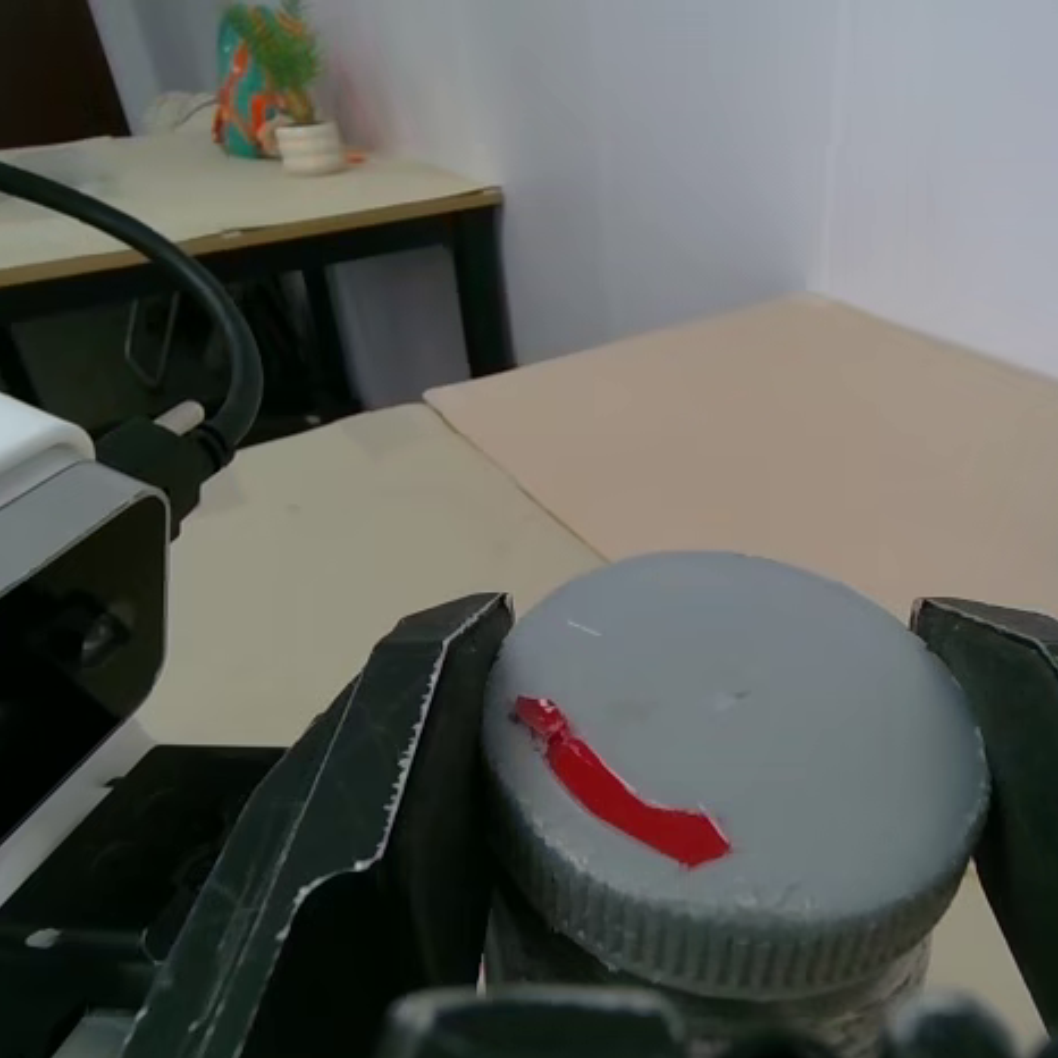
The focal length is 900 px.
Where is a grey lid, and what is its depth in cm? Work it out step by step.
Location: (759, 698)
Edges: (491, 774), (986, 774)
Size in the image = 986 - 491 = 495 px
Real size ≈ 4.3 cm
Depth = focal length · real size / size in the image = 900 · 4.3 / 495 = 7.8 cm
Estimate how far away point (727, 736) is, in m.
0.08
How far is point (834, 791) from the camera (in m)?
0.07
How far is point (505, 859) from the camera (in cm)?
7.4
